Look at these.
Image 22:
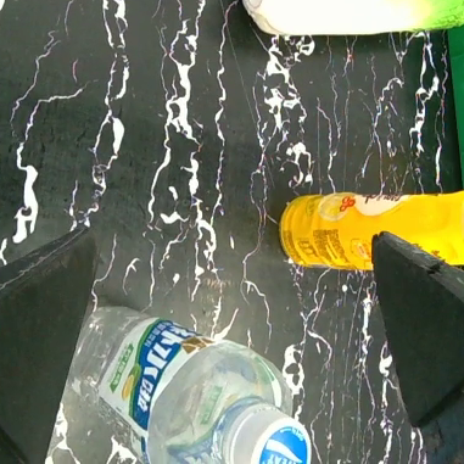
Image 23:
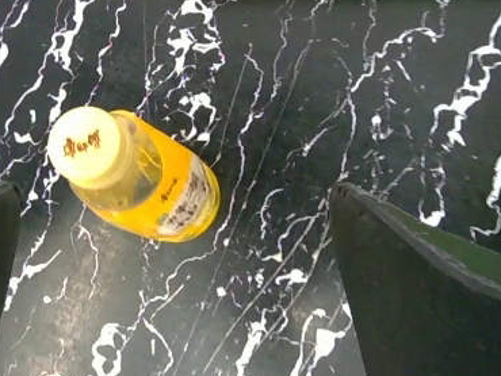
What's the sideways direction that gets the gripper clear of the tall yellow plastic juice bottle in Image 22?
left
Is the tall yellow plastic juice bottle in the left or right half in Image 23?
left
